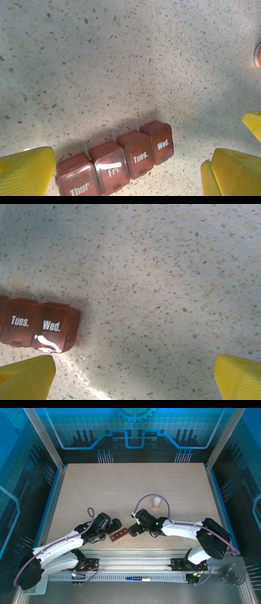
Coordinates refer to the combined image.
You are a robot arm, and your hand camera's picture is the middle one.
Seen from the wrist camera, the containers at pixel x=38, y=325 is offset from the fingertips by 77 mm to the left.
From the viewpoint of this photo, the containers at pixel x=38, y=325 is 130 mm away.
